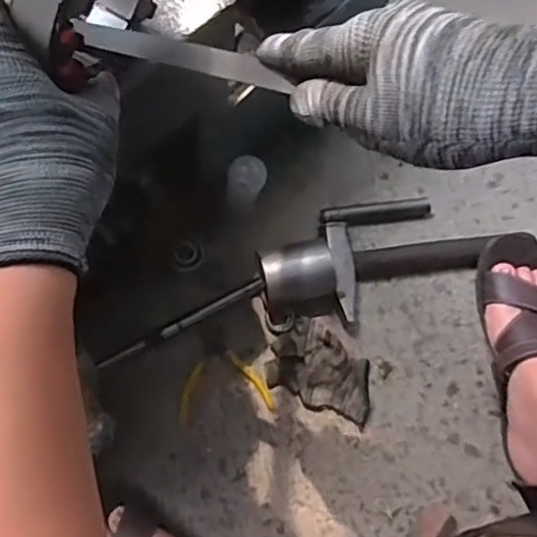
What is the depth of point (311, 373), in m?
0.77
